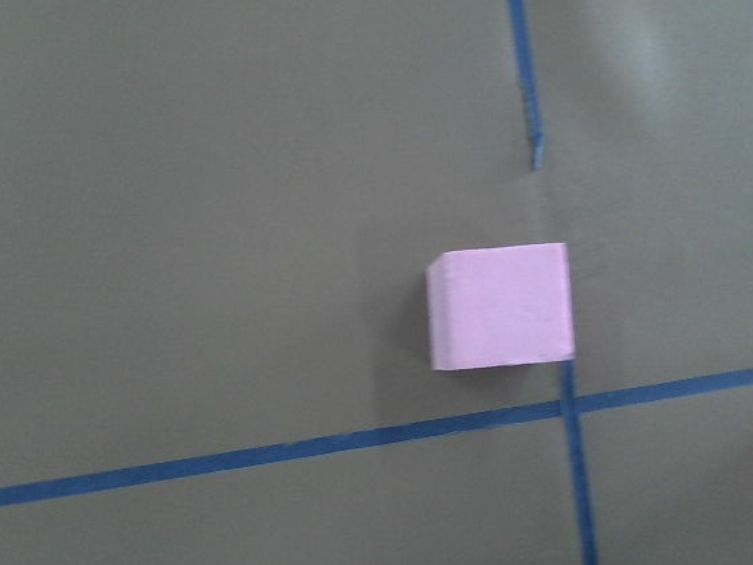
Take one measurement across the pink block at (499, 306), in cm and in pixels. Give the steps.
Real size ≈ 5.0 cm
Edges: (494, 249), (504, 364)
Apparent size = √((504 − 494)² + (364 − 249)²) = 115 px
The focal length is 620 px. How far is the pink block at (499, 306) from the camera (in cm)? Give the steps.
Depth = focal length × real size / apparent size = 620 × 5.0 / 115 = 27.0 cm
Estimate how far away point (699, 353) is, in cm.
36.6
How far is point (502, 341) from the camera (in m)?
0.27
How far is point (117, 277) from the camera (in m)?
0.34
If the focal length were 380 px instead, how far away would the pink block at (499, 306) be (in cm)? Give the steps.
Depth = focal length × real size / apparent size = 380 × 5.0 / 115 = 16.5 cm
